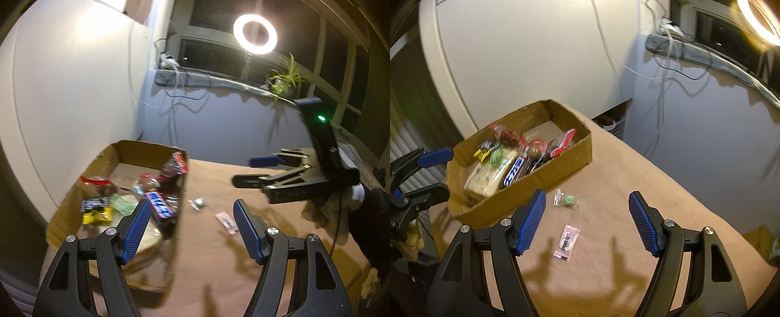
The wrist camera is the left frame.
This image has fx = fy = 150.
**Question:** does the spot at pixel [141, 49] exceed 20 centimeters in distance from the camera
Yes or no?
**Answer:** yes

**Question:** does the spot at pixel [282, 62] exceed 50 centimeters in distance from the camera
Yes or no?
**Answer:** yes

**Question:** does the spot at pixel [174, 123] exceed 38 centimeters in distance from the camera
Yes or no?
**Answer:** yes

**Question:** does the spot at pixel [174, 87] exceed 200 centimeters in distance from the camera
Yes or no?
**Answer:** no

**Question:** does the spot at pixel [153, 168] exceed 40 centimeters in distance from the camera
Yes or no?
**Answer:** no

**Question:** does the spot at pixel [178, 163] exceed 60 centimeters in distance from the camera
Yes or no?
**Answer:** no

